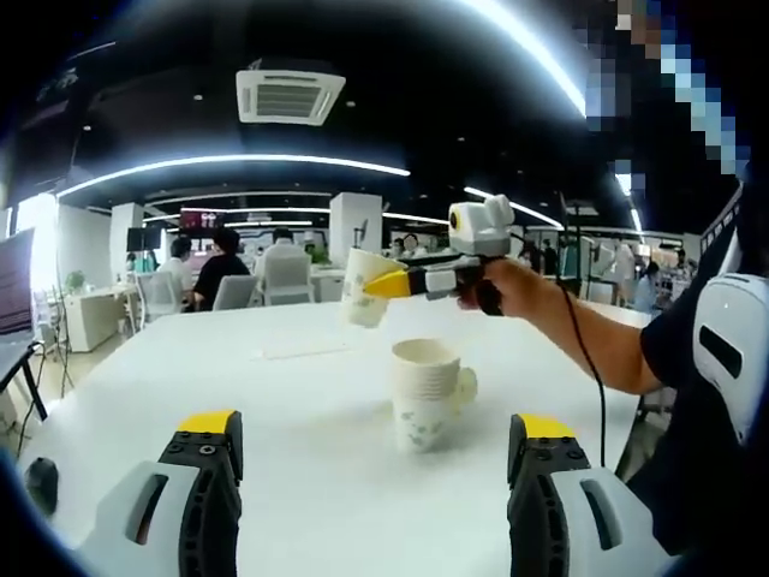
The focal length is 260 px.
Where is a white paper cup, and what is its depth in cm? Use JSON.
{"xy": [364, 309], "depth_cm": 29.1}
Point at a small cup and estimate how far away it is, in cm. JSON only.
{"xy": [430, 387], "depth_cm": 22.5}
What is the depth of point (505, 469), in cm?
20.8
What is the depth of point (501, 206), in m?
0.255
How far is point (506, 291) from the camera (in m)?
0.285
